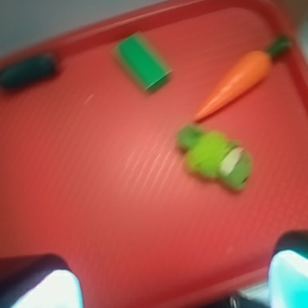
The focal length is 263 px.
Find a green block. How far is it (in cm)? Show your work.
Pixel: (143, 62)
Edges: (123, 40), (162, 85)
Size in the image = √((162 - 123)² + (85 - 40)²) = 60 px
Actual size ≈ 6.6 cm
Depth = focal length · actual size / size in the image = 263 · 6.6 / 60 = 28.9 cm
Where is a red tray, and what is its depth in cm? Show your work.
Pixel: (33, 182)
Edges: (86, 27), (186, 307)
Size in the image = √((186 - 86)² + (307 - 27)²) = 297 px
Actual size ≈ 30.9 cm
Depth = focal length · actual size / size in the image = 263 · 30.9 / 297 = 27.4 cm
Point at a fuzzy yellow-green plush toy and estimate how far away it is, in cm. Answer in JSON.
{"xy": [215, 156], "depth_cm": 24.3}
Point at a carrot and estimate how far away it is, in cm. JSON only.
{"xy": [237, 80], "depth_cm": 26.3}
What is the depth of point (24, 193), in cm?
26.7
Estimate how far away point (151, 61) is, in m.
0.273
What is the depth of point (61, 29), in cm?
27.6
